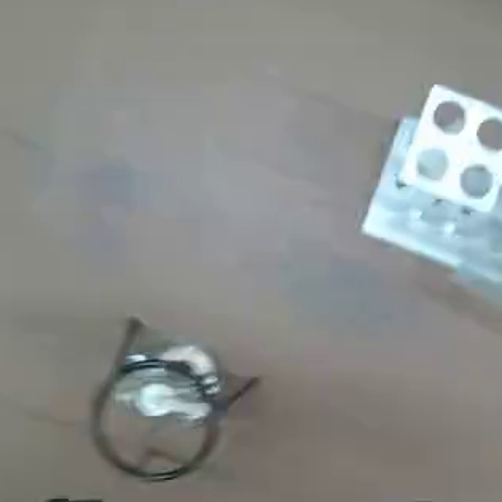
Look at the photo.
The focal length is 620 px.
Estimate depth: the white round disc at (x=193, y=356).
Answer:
0.495 metres
